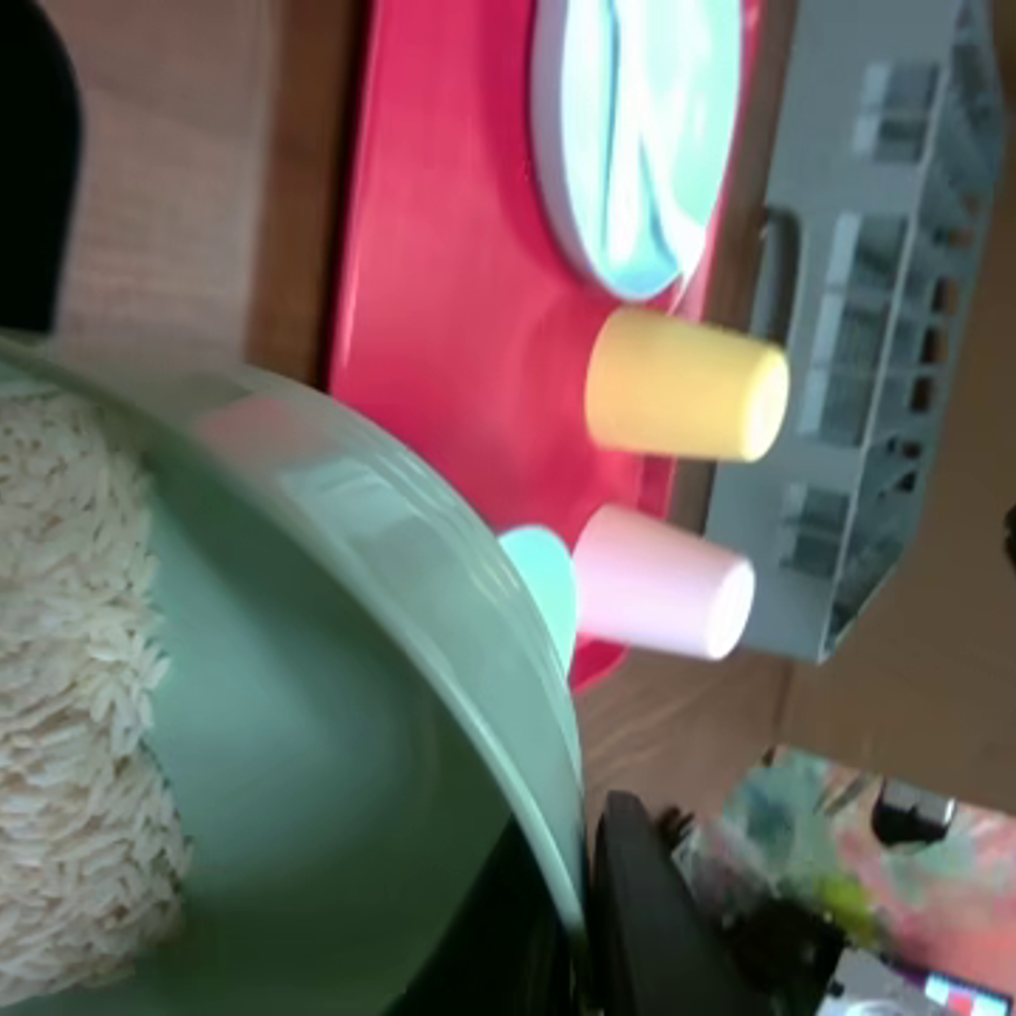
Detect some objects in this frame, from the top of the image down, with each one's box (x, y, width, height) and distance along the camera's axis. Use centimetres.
gray plastic crate: [708, 0, 297, 660]; 58.9 cm
red tray: [330, 0, 345, 545]; 34.9 cm
light blue plate: [531, 0, 211, 302]; 45.5 cm
yellow cup: [584, 308, 206, 155]; 43.2 cm
pink cup: [573, 505, 183, 155]; 46.6 cm

